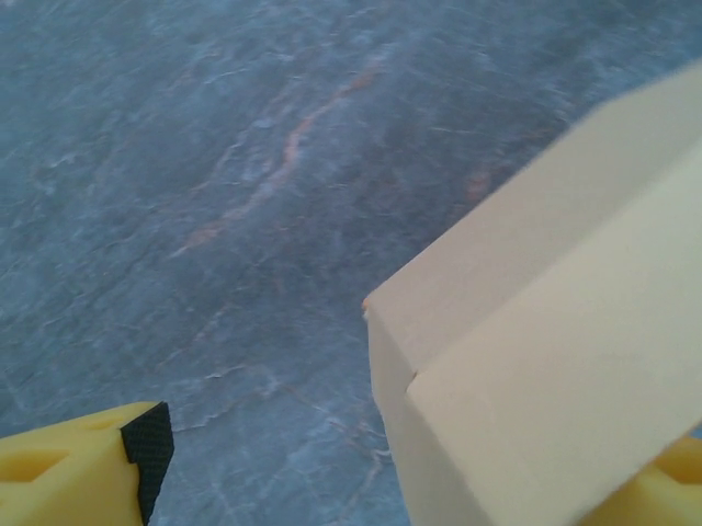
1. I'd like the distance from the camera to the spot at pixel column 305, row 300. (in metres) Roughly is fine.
0.24 m
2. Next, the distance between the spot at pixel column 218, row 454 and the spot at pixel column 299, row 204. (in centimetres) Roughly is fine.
15 cm
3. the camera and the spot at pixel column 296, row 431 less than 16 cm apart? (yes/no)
no
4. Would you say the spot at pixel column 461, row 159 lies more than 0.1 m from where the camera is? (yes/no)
yes
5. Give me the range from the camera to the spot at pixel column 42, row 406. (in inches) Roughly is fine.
10 in
